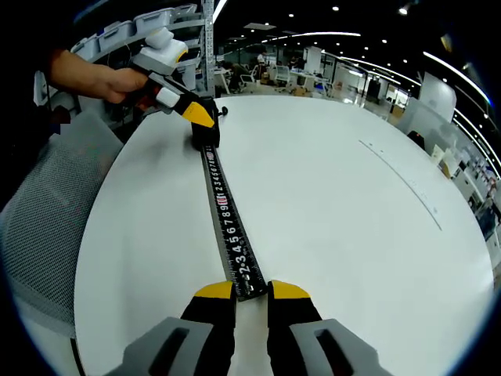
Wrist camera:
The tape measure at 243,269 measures 2.5 centimetres across.
